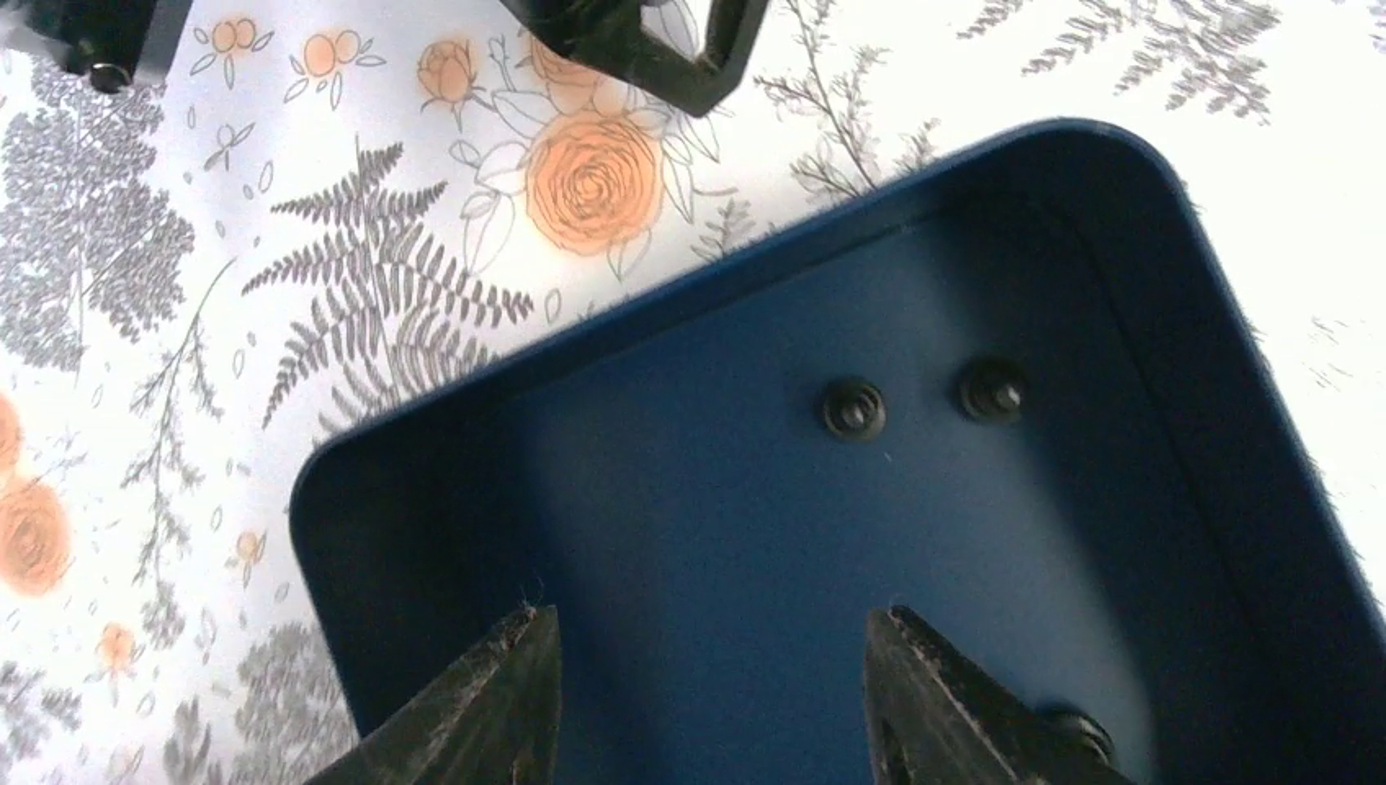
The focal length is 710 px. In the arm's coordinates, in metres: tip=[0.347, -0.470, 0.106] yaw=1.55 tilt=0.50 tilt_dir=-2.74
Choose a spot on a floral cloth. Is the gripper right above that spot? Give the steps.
Floral cloth: at (309, 224)
Going straight down, the gripper lands at: (788, 527)
Offset right in the picture ≈ -0.146 m
Offset up in the picture ≈ 0.090 m
Picture right, in the arm's axes = (cos(yaw), sin(yaw)) = (cos(1.55), sin(1.55)) = (0.021, 1.000)
Picture up, in the arm's axes = (-sin(yaw), cos(yaw)) = (-1.000, 0.021)
Move = offset right × picture right + offset up × picture up = -0.146 × (0.021, 1.000) + 0.090 × (-1.000, 0.021) = (-0.093, -0.144) m
Goal = tip + move = (0.347, -0.470) + (-0.093, -0.144) = (0.254, -0.614) m
Distance to move = √((-0.093)² + (-0.144)²) = 0.171 m
Lined up (within 0.02 m)? 0.171 ≥ 0.02, so no
